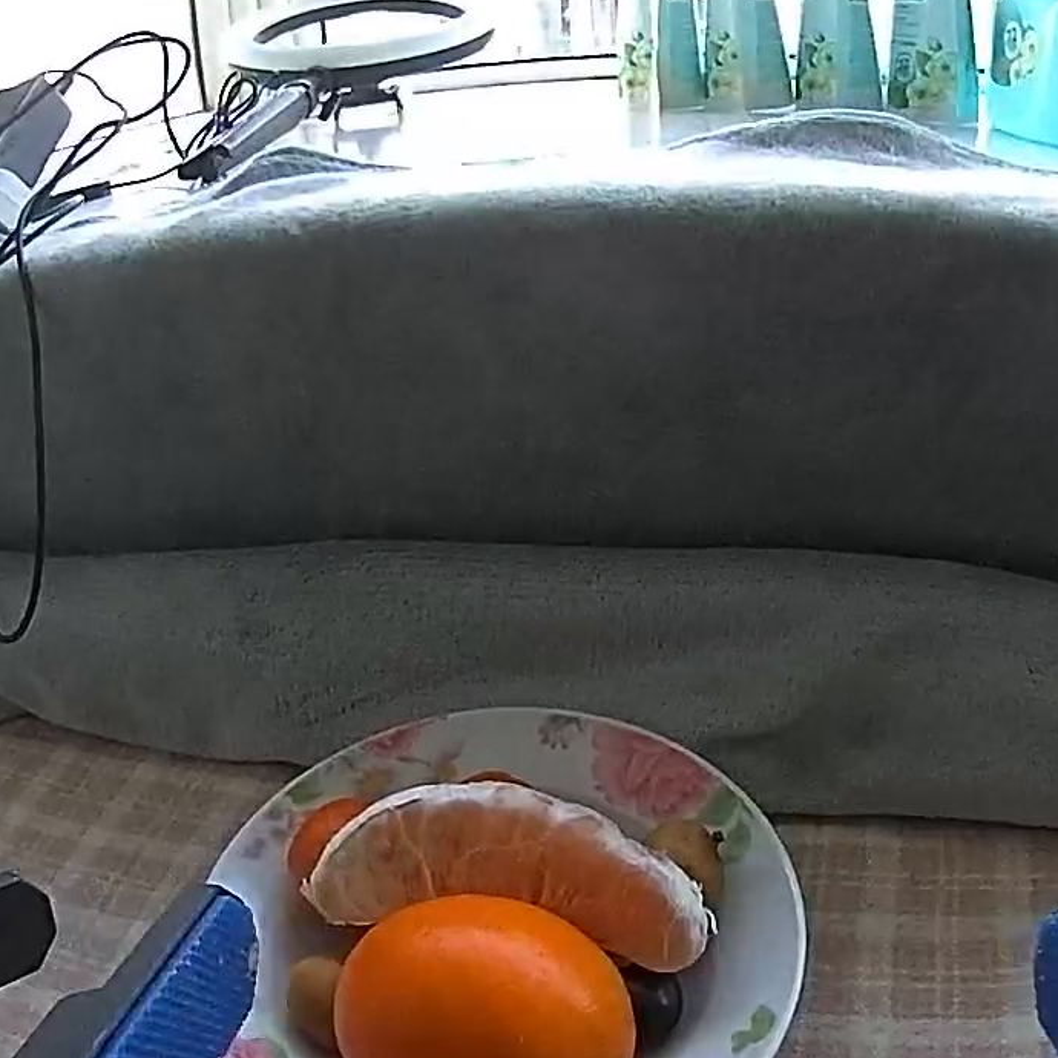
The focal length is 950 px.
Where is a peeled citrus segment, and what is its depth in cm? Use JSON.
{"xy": [512, 851], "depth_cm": 24.7}
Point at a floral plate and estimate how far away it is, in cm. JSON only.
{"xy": [758, 997], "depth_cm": 23.6}
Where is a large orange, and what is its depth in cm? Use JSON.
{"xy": [479, 1018], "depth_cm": 19.8}
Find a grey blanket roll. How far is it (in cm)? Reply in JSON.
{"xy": [634, 644], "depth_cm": 32.3}
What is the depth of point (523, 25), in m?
0.915
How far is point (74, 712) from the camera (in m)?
0.356
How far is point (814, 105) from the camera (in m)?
0.577
